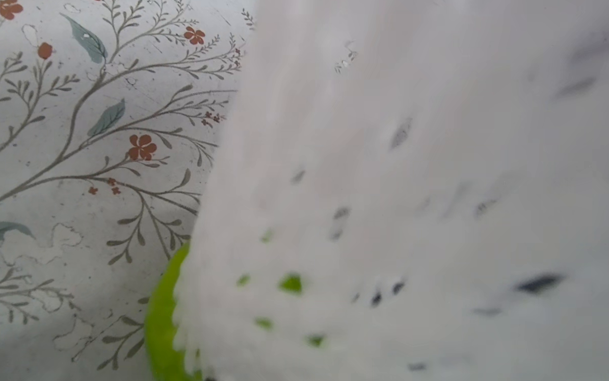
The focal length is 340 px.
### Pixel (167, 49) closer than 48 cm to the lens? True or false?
True.

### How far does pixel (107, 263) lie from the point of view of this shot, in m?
0.138 m.

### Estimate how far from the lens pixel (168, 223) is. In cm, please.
16.1 cm.

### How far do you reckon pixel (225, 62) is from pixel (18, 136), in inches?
5.0 in.

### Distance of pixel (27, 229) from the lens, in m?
0.125 m.

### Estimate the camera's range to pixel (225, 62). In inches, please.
8.6 in.

